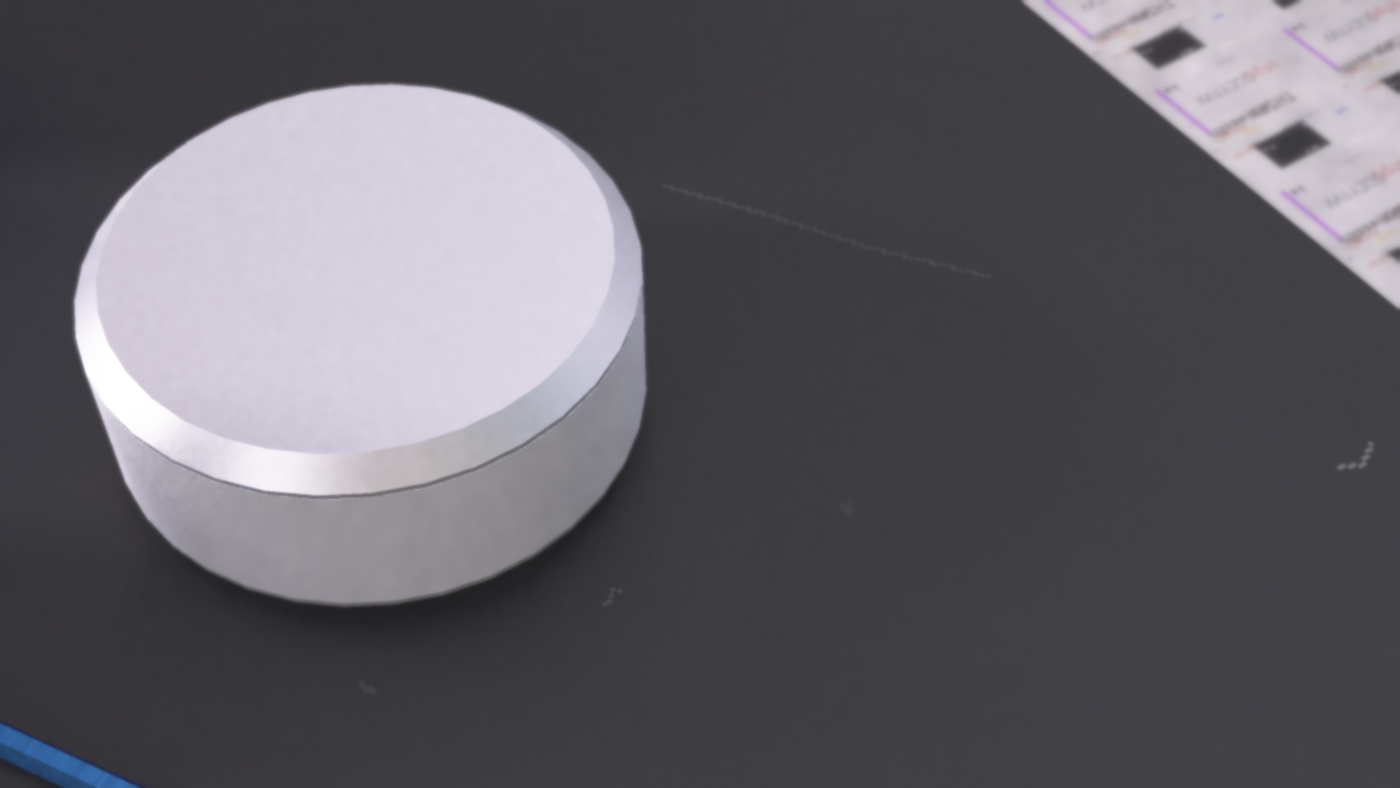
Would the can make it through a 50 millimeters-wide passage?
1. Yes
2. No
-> 2. No
